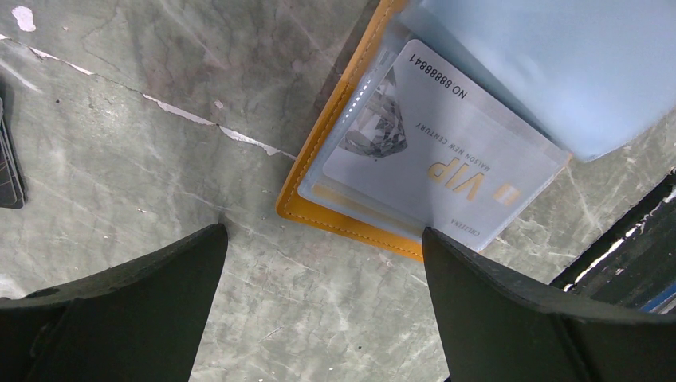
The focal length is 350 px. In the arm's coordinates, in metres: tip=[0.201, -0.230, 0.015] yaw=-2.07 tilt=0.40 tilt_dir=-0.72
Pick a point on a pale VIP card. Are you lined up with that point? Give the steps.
Pale VIP card: at (440, 154)
Going straight down, the gripper lands at: (323, 233)
Offset right in the image ~ 0.044 m
Offset up in the image ~ 0.038 m
Image right, in the arm's axes = (cos(yaw), sin(yaw)) = (cos(-2.07), sin(-2.07)) = (-0.479, -0.878)
Image up, in the arm's axes = (-sin(yaw), cos(yaw)) = (0.878, -0.479)
Move = offset right * image right + offset up * image up = 0.044 * (-0.479, -0.878) + 0.038 * (0.878, -0.479) = (0.012, -0.057) m
Goal = tip + move = (0.201, -0.230) + (0.012, -0.057) = (0.213, -0.287) m
Length of the move = sqrt(0.012**2 + (-0.057)**2) = 0.058 m
Lined up (within 0.02 m)? 0.058 >= 0.02, so no
